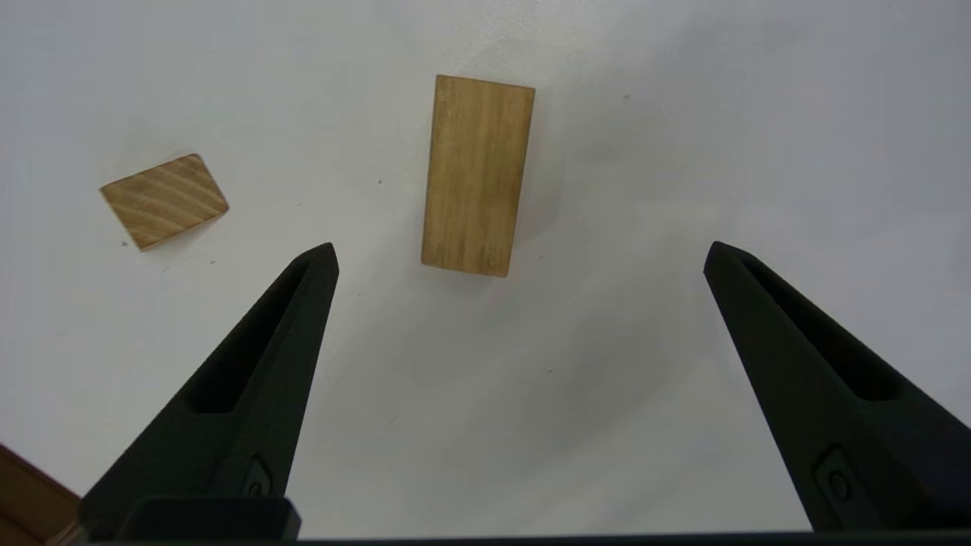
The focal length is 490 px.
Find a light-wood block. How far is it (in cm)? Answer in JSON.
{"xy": [479, 177], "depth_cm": 15.0}
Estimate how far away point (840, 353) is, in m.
0.084
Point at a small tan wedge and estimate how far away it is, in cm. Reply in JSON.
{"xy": [164, 201], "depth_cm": 18.1}
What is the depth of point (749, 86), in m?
0.160
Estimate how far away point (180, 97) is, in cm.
17.9
